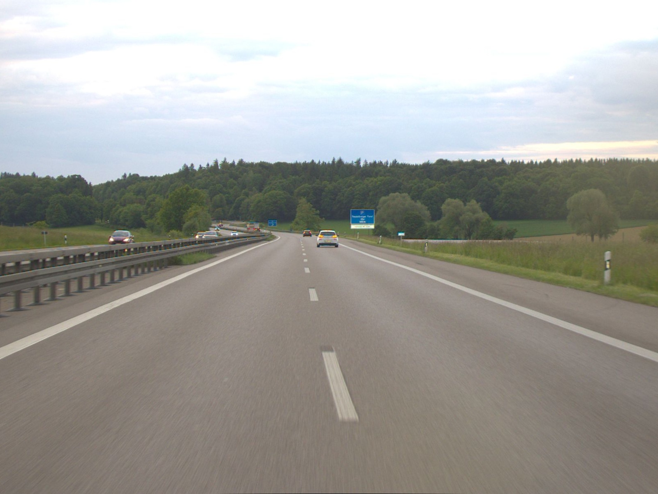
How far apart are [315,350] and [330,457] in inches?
303

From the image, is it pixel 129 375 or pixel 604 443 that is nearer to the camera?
pixel 604 443

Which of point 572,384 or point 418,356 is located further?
point 418,356

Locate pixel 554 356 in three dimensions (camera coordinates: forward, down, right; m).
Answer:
(16.62, 1.28, 2.66)

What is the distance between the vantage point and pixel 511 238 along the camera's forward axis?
69487 mm

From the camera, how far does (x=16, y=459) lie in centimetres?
904

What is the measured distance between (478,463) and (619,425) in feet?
7.54

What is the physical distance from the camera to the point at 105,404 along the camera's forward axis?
1176 cm

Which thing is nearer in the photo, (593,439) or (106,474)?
(106,474)

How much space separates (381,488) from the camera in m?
8.22

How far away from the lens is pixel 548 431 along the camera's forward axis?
1051 cm

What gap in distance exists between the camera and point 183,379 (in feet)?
44.9

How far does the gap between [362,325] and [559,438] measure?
1125 cm

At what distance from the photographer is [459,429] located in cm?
1049

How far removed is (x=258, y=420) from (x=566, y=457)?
2682 mm

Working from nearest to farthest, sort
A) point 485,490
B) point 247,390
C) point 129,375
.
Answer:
1. point 485,490
2. point 247,390
3. point 129,375

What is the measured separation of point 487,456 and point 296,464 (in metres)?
1.30

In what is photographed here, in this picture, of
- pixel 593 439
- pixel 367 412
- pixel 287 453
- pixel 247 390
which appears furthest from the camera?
pixel 247 390

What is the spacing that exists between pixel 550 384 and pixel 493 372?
116 cm

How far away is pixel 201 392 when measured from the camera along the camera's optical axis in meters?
12.8

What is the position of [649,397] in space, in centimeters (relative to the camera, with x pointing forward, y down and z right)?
(1272, 135, 289)

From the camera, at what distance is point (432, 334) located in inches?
769

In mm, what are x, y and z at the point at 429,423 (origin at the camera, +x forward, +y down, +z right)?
(10790, 1341, 772)
